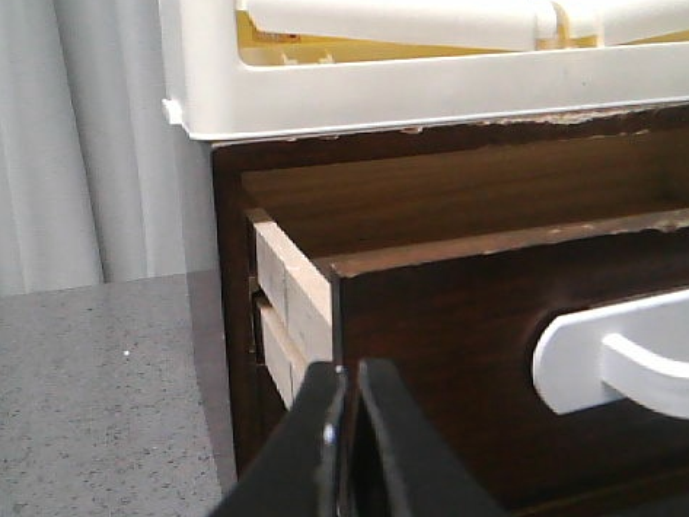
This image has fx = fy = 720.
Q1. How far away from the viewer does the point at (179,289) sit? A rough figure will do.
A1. approx. 80 cm

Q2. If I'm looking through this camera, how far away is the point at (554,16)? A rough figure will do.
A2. approx. 32 cm

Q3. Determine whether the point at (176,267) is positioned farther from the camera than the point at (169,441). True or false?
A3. true

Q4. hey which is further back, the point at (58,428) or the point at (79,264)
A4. the point at (79,264)

